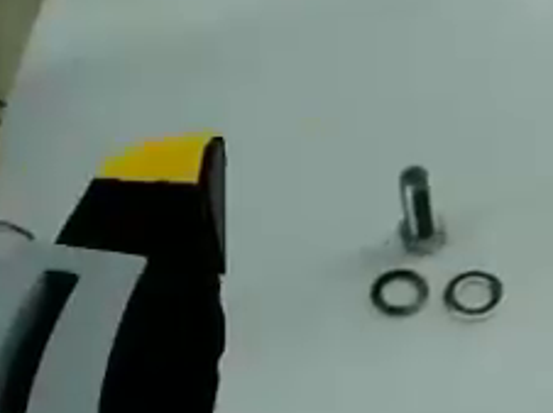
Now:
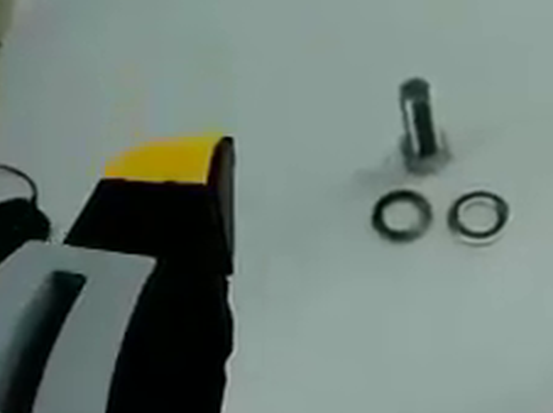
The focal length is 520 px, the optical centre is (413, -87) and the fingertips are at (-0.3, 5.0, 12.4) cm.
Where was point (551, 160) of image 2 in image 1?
[545, 236]
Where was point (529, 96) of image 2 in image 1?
[524, 181]
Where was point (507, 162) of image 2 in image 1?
[503, 243]
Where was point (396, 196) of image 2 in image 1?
[395, 275]
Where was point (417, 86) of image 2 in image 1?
[416, 174]
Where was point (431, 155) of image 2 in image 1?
[429, 237]
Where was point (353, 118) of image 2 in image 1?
[354, 200]
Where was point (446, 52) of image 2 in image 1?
[444, 140]
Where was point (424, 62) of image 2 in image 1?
[423, 149]
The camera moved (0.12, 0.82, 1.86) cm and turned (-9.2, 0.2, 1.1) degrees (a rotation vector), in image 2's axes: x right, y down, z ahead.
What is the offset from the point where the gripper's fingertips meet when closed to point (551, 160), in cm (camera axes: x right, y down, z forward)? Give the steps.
Match in image 1: (545, 236)
Lens distortion: too large to triangulate
Depth by eye ≈ 28.8 cm
Right of the camera ≈ 8.6 cm
Down from the camera ≈ 15.3 cm
Offset = (right, down, depth) - fingertips = (8.6, 15.3, 28.8) - (-0.3, 5.0, 12.4) = (8.9, 10.3, 16.4) cm
Between the fingers? no
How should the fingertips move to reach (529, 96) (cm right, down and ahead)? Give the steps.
Match in image 1: (524, 181)
Lens distortion: too large to triangulate
Depth by eye ≈ 33.6 cm
Right of the camera ≈ 8.0 cm
Down from the camera ≈ 12.7 cm
Offset = (right, down, depth) - fingertips = (8.0, 12.7, 33.6) - (-0.3, 5.0, 12.4) = (8.3, 7.7, 21.2) cm
Between the fingers? no
